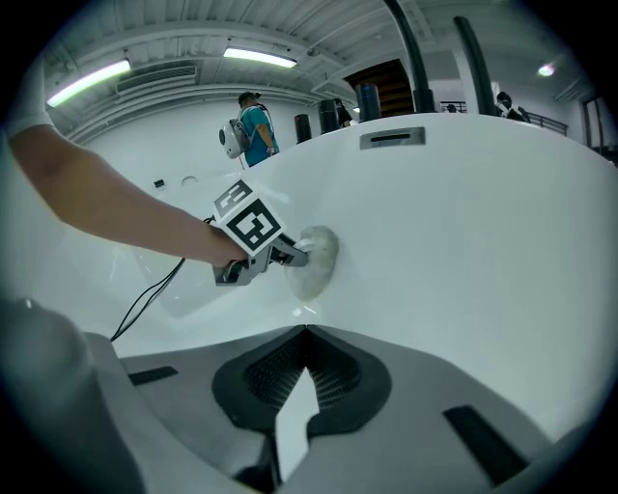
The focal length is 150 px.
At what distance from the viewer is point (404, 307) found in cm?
22.0

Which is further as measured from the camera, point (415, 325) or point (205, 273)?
point (205, 273)

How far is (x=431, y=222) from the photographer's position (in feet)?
0.55

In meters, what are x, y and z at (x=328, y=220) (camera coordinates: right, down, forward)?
(0.044, -0.070, 0.316)

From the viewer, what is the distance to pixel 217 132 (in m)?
1.99

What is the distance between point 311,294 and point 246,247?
0.653 ft

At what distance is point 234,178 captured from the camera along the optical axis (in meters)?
0.62

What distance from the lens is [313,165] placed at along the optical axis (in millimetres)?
304

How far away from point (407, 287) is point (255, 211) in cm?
26.0

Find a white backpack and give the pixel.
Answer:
[233, 140]

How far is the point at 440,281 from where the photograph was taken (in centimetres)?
17.1

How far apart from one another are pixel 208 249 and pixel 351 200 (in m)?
0.26

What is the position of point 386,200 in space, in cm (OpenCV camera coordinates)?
(12.5, -8.4, 21.0)

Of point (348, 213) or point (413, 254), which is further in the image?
point (348, 213)

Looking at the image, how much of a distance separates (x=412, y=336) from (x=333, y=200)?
304 millimetres

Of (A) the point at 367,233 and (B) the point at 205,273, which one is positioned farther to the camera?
(B) the point at 205,273

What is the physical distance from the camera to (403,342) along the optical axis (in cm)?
21.8

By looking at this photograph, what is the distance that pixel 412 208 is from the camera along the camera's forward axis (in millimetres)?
184
